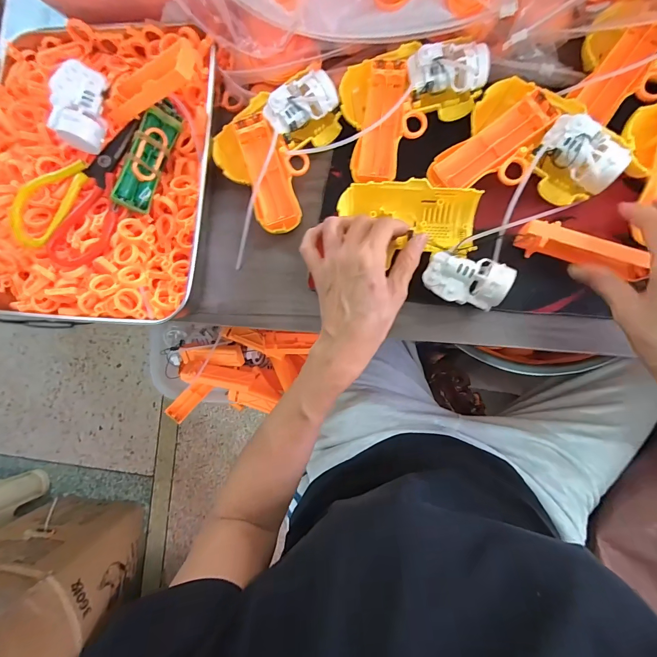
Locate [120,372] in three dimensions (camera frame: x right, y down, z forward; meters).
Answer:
(-0.686, 0.146, 1.119)

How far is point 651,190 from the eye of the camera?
29.8cm

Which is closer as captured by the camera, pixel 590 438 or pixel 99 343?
pixel 590 438

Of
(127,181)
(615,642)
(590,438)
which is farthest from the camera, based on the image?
(590,438)

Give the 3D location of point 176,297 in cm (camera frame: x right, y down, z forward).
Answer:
(-14.5, -2.9, 32.2)

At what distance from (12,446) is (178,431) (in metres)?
0.604

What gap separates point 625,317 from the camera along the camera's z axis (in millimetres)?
246

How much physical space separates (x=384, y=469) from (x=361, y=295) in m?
0.240

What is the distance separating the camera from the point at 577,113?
11.98 inches

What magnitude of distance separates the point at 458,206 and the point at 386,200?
0.070 metres

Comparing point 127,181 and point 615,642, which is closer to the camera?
point 615,642

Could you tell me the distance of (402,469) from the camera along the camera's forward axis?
405mm

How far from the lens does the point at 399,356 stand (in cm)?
52.2

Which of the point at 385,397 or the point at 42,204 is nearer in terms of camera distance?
the point at 42,204

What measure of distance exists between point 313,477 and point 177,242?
313mm

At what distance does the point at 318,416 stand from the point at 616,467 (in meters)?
0.411

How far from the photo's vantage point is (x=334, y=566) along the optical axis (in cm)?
21.2

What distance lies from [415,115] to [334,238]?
0.152m

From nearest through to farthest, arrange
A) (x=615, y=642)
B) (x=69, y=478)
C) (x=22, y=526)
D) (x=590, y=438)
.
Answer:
(x=615, y=642)
(x=590, y=438)
(x=22, y=526)
(x=69, y=478)

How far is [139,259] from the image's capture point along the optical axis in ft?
1.098

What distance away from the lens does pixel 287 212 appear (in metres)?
0.346

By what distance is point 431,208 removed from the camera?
1.096 feet

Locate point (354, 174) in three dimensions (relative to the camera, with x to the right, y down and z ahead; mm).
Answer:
(26, -154, 340)
